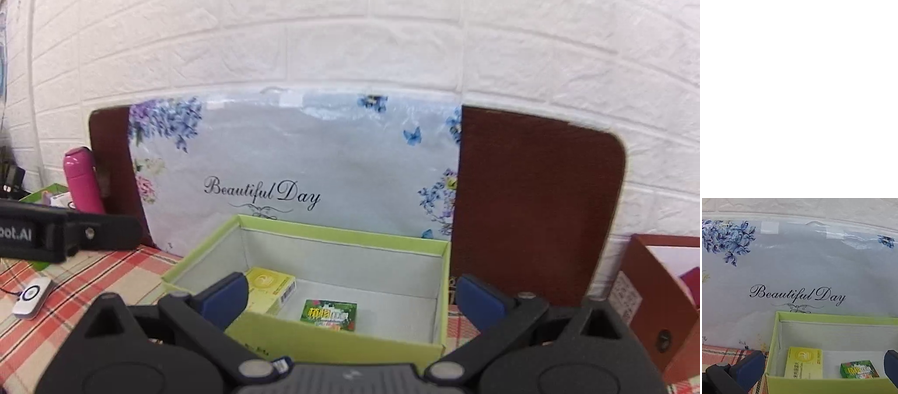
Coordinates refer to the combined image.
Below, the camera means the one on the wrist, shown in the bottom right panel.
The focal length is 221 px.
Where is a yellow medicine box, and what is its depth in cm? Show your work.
Position in the image: (805, 362)
Edge pixels: (786, 362), (822, 364)
Span in pixels = √((822 − 786)² + (364 − 362)²) = 36 px
True span ≈ 6.7 cm
Distance = focal length × true span / span in pixels = 221 × 6.7 / 36 = 41.1 cm
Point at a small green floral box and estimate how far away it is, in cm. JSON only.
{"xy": [859, 369], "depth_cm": 38.5}
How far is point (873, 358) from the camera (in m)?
0.440
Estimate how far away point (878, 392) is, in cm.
29.4
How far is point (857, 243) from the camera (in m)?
0.360
